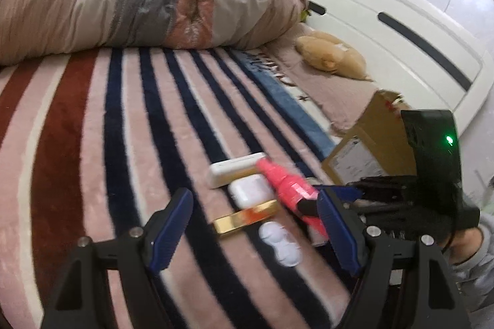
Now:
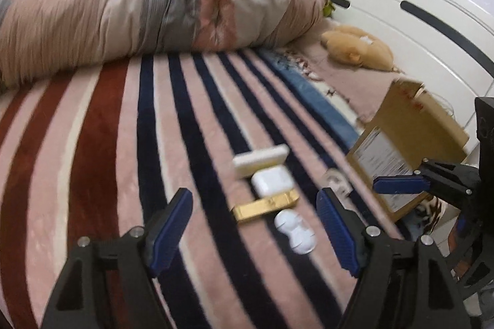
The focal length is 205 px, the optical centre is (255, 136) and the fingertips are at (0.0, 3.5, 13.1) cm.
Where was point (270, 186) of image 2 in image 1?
[250, 197]
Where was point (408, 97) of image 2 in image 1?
[391, 107]
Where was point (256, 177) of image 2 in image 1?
[234, 187]
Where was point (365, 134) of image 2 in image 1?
[343, 142]
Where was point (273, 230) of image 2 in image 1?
[256, 243]
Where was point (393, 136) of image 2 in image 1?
[372, 145]
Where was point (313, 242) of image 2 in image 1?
[299, 254]
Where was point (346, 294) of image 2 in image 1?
[334, 301]
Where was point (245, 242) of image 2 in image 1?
[228, 257]
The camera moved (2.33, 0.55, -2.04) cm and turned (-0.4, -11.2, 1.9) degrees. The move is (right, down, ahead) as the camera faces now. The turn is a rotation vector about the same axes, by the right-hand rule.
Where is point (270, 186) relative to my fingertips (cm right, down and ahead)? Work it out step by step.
In image 1: (250, 197)
Lens distortion: small
Corrected for the turn = (250, 197) rotated by (0.4, 11.2, -1.9) degrees = (292, 196)
Parallax in x = 292 - 270 = 22 px
Pixels from centre = 292 - 255 = 37 px
Depth = (focal length · move right - pixels from centre · move ahead) / parallax = (205 · 2.33 - 37 · (-2.04)) / 22 = (477.65 - (-75.48)) / 22 = 553.13 / 22 = 25.1 cm
Right of the camera ≈ 1.9 cm
Down from the camera ≈ 6.4 cm
From the fingertips = (right, down, depth) - fingertips = (1.9, 6.4, 25.1) - (0.0, 3.5, 13.1) = (1.9, 2.9, 12.0) cm
Between the fingers? no
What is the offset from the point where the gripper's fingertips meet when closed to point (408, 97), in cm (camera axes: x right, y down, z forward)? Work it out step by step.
In image 1: (391, 107)
Lens distortion: too large to triangulate
Depth by eye ≈ 20.9 cm
Right of the camera ≈ 20.1 cm
Down from the camera ≈ -5.1 cm
From the fingertips = (right, down, depth) - fingertips = (20.1, -5.1, 20.9) - (0.0, 3.5, 13.1) = (20.1, -8.6, 7.8) cm
Between the fingers? no
